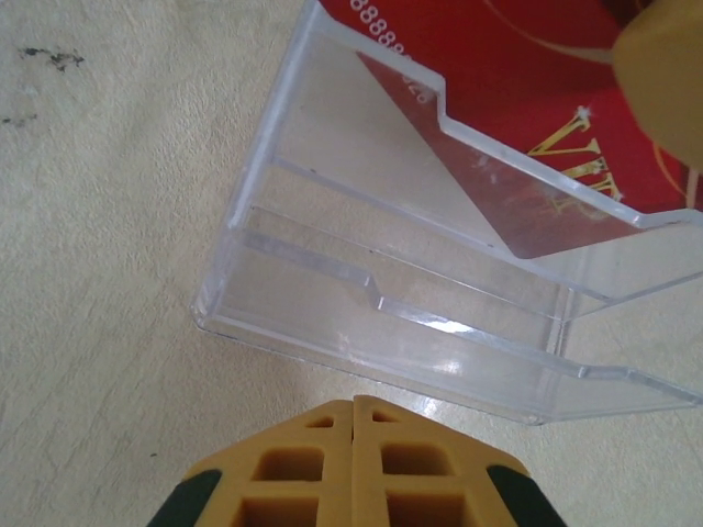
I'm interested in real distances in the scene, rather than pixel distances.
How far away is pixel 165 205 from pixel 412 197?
0.06 m

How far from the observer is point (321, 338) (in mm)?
111

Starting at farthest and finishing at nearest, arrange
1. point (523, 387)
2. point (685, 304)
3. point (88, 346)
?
point (685, 304) > point (523, 387) > point (88, 346)

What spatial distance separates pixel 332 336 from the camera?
0.11 m

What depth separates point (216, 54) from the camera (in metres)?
0.11

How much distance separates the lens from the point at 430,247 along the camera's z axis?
0.397ft

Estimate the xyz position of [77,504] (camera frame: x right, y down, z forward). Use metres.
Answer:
(-0.059, 0.054, 0.093)

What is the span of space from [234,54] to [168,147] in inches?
1.18

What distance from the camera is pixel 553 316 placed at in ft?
0.43

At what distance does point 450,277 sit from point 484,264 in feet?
0.04

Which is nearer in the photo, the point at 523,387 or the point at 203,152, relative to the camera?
the point at 203,152

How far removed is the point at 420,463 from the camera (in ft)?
0.24

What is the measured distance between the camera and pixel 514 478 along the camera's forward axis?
2.40 inches

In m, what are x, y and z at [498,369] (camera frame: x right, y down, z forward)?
(0.044, 0.032, 0.126)

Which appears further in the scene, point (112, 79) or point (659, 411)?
point (659, 411)

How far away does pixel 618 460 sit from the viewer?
138 mm

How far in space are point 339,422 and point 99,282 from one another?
6.3 cm
